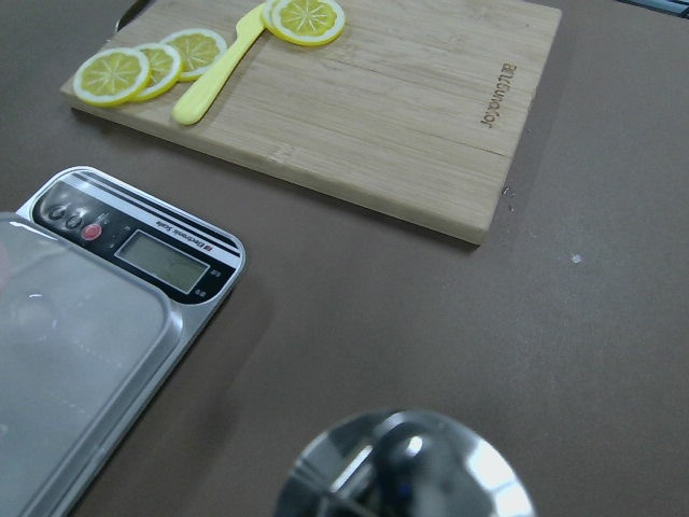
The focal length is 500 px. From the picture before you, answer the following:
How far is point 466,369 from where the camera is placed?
273 millimetres

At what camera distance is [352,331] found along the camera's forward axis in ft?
0.94

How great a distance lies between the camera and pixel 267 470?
0.25 metres

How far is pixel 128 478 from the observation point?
0.813ft

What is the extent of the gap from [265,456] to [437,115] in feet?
0.81

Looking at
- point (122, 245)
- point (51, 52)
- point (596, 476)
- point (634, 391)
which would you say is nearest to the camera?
point (596, 476)

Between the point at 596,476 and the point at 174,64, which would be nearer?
the point at 596,476

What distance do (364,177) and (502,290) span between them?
0.366ft

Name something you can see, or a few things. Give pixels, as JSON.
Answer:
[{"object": "bottle", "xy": [404, 470]}]

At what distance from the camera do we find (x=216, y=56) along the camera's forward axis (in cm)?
37.9

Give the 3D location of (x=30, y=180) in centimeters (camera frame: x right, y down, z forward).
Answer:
(-22.1, -5.4, 34.9)

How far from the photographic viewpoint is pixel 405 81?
367mm

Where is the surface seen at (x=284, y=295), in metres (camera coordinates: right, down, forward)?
(-0.037, 0.023, 0.298)

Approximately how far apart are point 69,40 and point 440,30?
1.034 feet

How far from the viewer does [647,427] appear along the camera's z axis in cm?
25.6

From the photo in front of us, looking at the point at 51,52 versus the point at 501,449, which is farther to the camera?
the point at 51,52

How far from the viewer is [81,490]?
0.23 m

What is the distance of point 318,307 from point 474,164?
0.14m
